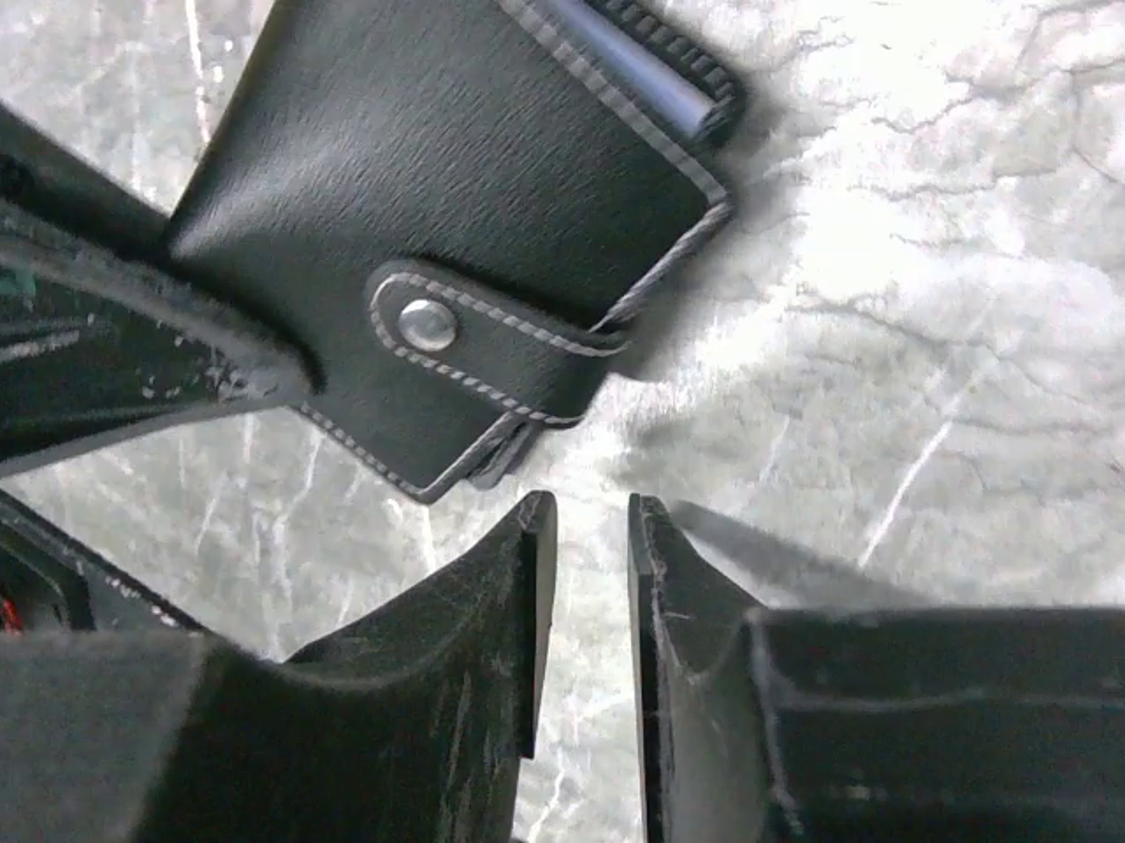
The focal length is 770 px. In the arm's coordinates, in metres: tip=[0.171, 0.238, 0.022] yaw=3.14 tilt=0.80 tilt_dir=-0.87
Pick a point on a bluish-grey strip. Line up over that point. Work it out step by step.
Bluish-grey strip: at (635, 67)
Where the gripper would land: (627, 492)
Error right in the picture ≈ 0.016 m
Error up in the picture ≈ 0.077 m
Picture right, in the arm's axes = (cos(yaw), sin(yaw)) = (cos(3.14), sin(3.14)) = (-1.000, 0.002)
Picture up, in the arm's axes = (-sin(yaw), cos(yaw)) = (-0.002, -1.000)
Move = error right × picture right + error up × picture up = 0.016 × (-1.000, 0.002) + 0.077 × (-0.002, -1.000) = (-0.016, -0.077) m
Target = tip + move = (0.171, 0.238) + (-0.016, -0.077) = (0.155, 0.161) m
Distance to move = √((-0.016)² + (-0.077)²) = 0.079 m
Lined up before the move (within 0.02 m)? 0.079 ≥ 0.02, so no
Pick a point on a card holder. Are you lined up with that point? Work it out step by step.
Card holder: at (442, 213)
Where the gripper would land: (627, 492)
Error right in the picture ≈ -0.015 m
Error up in the picture ≈ 0.057 m
Picture right, in the arm's axes = (cos(yaw), sin(yaw)) = (cos(3.14), sin(3.14)) = (-1.000, 0.002)
Picture up, in the arm's axes = (-sin(yaw), cos(yaw)) = (-0.002, -1.000)
Move = error right × picture right + error up × picture up = -0.015 × (-1.000, 0.002) + 0.057 × (-0.002, -1.000) = (0.015, -0.057) m
Target = tip + move = (0.171, 0.238) + (0.015, -0.057) = (0.186, 0.181) m
Distance to move = √(0.015² + (-0.057)²) = 0.059 m
Lined up (within 0.02 m)? 0.059 ≥ 0.02, so no
